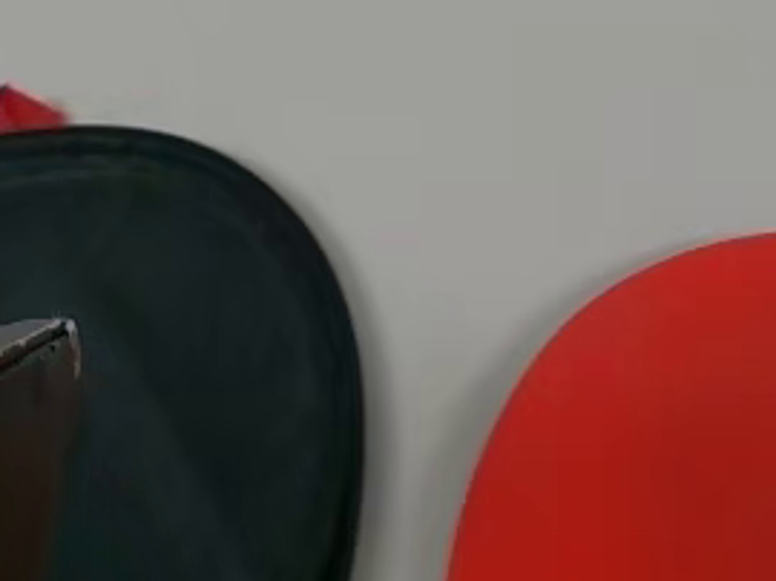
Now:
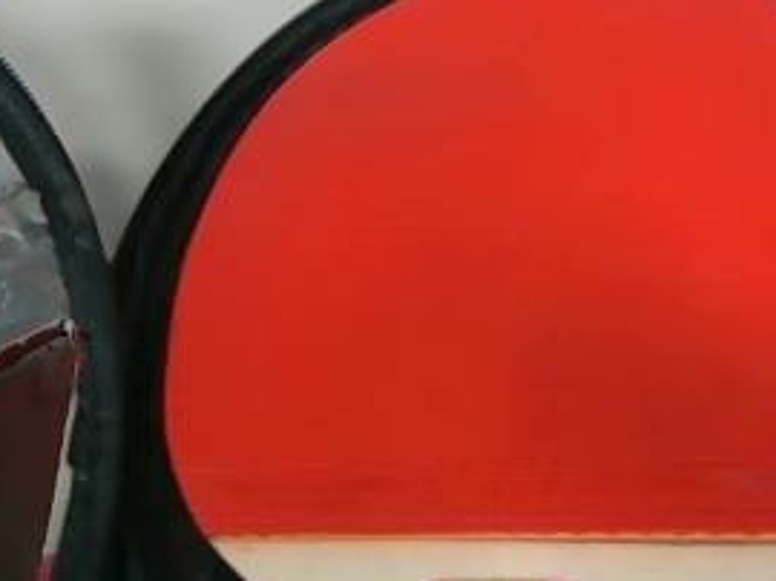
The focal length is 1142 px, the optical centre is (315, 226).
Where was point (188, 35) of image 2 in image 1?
out of view
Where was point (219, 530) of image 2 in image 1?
out of view
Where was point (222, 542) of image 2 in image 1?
out of view
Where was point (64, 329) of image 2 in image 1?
on the gripper
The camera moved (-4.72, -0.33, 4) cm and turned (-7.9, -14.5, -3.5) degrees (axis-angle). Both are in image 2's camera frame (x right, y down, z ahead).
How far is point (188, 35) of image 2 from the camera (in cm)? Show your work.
Same point in image 1: out of view, so can't triangulate
Estimated depth: about 30.4 cm
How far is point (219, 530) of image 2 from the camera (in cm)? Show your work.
Same point in image 1: out of view, so can't triangulate
Estimated depth: about 20.6 cm
